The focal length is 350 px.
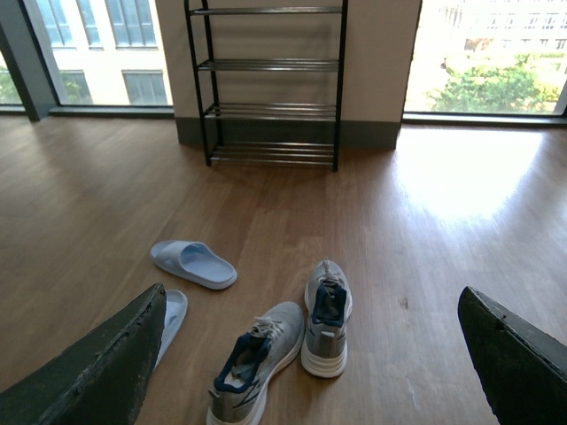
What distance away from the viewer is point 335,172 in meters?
1.312

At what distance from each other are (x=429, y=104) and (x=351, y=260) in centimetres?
130.4

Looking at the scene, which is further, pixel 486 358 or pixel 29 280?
pixel 29 280

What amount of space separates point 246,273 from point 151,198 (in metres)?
0.501

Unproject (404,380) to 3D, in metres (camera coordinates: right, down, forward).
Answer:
(0.215, 0.292, 0.625)

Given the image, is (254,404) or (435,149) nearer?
(254,404)

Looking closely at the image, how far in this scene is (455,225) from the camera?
100.8 cm

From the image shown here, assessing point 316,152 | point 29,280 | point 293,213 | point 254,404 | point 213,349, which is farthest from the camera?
point 316,152

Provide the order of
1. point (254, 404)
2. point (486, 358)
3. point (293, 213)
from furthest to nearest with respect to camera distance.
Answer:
point (293, 213) → point (254, 404) → point (486, 358)

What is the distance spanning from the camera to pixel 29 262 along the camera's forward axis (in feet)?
2.919

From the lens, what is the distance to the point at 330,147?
58.95 inches

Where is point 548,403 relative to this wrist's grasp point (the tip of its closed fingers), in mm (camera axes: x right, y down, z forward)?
(45, 15, -31)

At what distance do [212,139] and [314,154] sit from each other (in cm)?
45.9

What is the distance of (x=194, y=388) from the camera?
62.4 cm

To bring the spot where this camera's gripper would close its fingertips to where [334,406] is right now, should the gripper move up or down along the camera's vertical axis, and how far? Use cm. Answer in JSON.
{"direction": "down", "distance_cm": 30.1}

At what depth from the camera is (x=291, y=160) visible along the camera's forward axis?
139.2cm

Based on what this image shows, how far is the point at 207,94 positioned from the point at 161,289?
4.740 feet

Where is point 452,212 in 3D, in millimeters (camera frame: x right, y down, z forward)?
(512, -14, 1068)

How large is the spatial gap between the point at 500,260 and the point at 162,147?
132.7 centimetres

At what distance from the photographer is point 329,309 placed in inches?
23.98

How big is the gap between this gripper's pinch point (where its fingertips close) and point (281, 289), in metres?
0.720

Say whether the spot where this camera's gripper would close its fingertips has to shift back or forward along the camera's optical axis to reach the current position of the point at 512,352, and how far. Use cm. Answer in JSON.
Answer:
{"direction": "back", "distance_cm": 2.2}

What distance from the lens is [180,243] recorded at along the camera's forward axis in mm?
841

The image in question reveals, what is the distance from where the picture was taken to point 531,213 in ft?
3.459

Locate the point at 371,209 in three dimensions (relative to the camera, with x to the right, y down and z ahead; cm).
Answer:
(27.1, -2.3, 108.9)

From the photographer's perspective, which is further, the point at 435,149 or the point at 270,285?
the point at 435,149

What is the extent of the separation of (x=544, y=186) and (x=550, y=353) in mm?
1424
